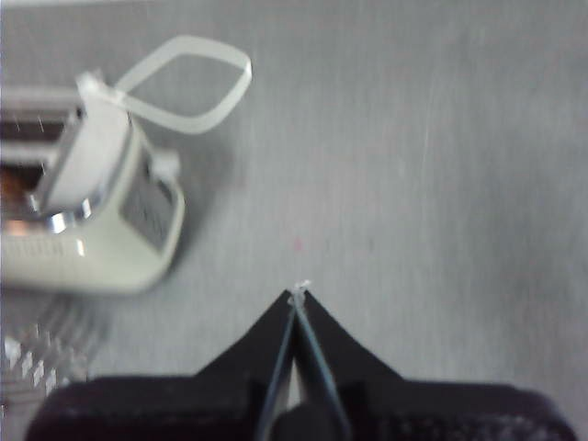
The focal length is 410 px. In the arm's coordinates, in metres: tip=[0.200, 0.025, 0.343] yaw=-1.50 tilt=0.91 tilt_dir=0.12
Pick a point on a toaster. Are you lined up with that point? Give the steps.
Toaster: pixel (82, 206)
Where the gripper would land if lowered straight down: (320, 412)
Gap right in the picture ≈ -0.189 m
Gap up in the picture ≈ 0.136 m
Picture right, in the arm's axes = (cos(yaw), sin(yaw)) = (cos(-1.50), sin(-1.50)) = (0.071, -0.997)
Picture up, in the arm's axes = (-sin(yaw), cos(yaw)) = (0.997, 0.071)
Move = gap right · picture right + gap up · picture up = -0.189 · (0.071, -0.997) + 0.136 · (0.997, 0.071) = (0.122, 0.198) m
New position = tip + move = (0.200, 0.025) + (0.122, 0.198) = (0.322, 0.223) m
Distance to move = √(0.122² + 0.198²) = 0.233 m
Lined up (within 0.02 m)? 0.233 ≥ 0.02, so no
